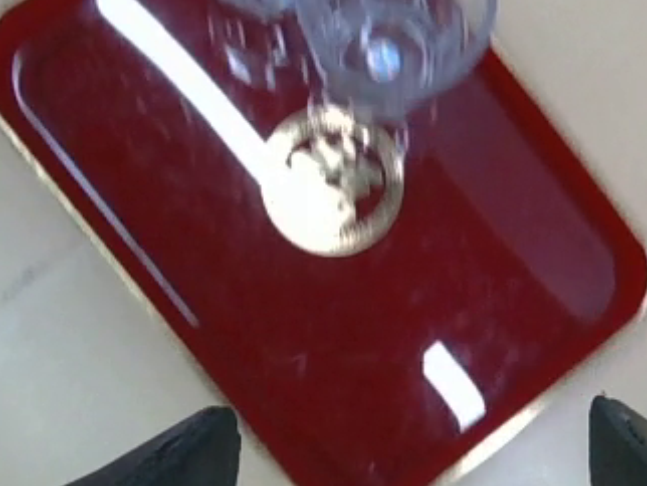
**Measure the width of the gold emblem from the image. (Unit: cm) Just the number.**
5.4

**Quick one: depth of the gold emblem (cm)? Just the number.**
31.1

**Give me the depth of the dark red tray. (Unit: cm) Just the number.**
31.3

